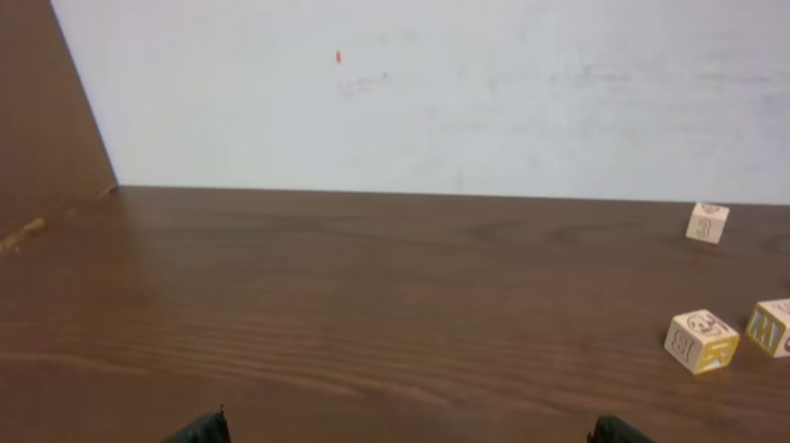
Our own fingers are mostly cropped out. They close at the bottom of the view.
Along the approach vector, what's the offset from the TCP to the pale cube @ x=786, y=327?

roughly 0.209 m

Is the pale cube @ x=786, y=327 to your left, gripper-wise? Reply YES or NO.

NO

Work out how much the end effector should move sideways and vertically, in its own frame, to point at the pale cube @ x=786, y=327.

right by 0.259 m and down by 0.109 m

